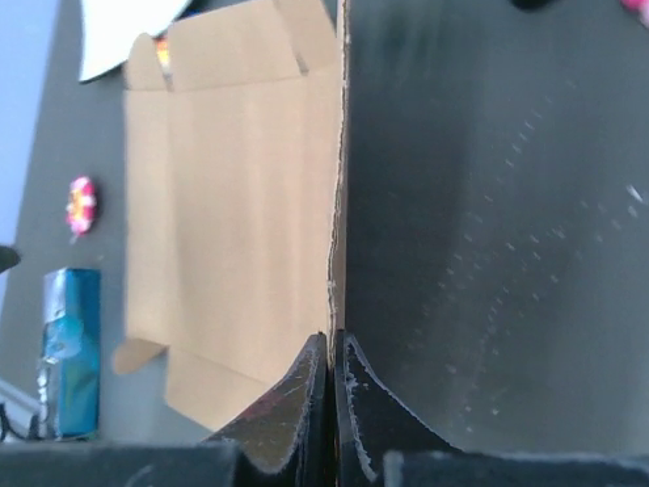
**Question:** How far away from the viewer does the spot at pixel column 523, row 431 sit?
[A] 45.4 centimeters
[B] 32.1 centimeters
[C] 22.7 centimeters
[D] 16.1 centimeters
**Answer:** [B] 32.1 centimeters

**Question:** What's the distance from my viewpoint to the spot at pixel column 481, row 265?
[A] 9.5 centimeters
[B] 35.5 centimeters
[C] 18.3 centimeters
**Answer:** [B] 35.5 centimeters

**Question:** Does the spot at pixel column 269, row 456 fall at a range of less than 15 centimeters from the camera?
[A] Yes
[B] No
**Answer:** [A] Yes

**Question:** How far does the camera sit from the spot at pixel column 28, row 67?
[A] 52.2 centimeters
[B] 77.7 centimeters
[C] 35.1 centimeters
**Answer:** [B] 77.7 centimeters

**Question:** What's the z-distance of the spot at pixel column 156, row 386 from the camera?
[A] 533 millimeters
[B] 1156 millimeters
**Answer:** [A] 533 millimeters

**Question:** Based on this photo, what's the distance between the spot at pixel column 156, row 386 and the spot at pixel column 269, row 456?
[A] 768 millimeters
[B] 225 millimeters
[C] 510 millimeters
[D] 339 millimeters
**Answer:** [C] 510 millimeters

